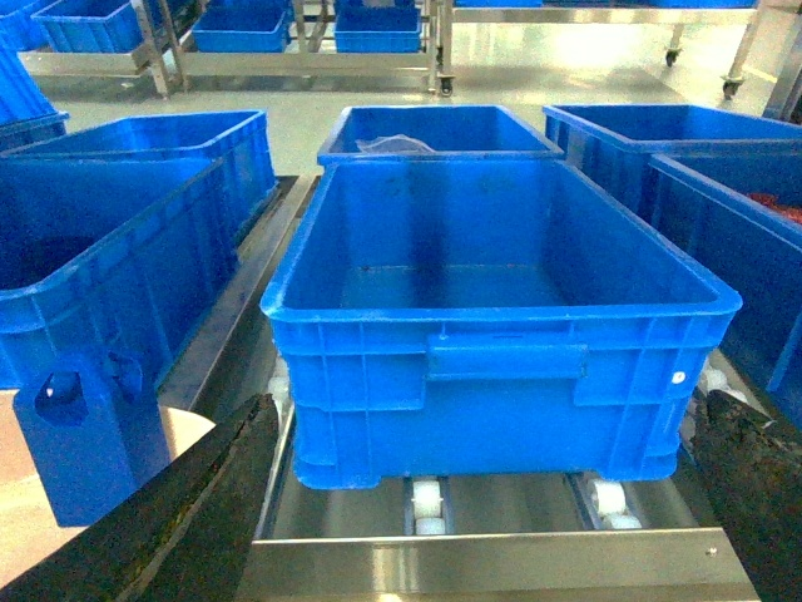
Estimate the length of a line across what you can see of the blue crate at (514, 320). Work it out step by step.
Actual span ~ 30.1 cm
Edge pixels: (273, 327), (732, 314)
Span in pixels = sqrt((732 - 273)**2 + (327 - 314)**2) = 459 px
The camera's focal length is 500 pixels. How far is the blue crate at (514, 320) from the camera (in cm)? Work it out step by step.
Depth = focal length * actual span / span in pixels = 500 * 30.1 / 459 = 32.8 cm
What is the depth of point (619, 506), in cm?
39.0
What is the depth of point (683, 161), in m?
0.730
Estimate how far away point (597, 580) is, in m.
0.363
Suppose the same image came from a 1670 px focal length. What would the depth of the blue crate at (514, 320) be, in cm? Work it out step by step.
Depth = focal length * actual span / span in pixels = 1670 * 30.1 / 459 = 109.5 cm
